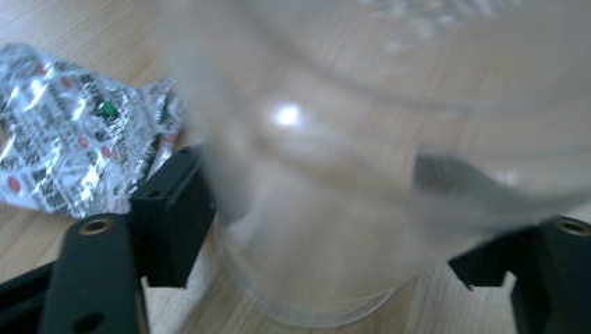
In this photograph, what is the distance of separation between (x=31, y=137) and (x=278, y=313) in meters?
0.103

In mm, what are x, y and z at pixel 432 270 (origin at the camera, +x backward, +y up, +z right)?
(-88, -30, 40)

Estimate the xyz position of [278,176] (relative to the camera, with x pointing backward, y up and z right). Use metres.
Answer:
(-0.102, -0.003, -0.006)

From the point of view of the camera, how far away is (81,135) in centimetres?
11.2

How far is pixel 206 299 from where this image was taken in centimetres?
9.9

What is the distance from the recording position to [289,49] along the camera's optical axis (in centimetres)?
14.7

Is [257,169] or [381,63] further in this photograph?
[381,63]

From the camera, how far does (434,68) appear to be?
5.78 inches

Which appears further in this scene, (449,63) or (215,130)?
(449,63)

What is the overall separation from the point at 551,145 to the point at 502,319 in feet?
0.232

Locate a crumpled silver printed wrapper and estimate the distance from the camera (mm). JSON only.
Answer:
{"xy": [75, 139], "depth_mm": 111}

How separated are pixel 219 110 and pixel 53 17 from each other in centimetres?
11.1

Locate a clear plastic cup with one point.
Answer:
(328,173)

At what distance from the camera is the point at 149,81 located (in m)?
0.136

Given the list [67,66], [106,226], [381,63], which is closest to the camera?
[106,226]

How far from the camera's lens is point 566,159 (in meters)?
0.116

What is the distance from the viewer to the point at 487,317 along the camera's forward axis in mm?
100

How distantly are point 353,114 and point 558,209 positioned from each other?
0.080m

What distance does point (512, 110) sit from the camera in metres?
0.126
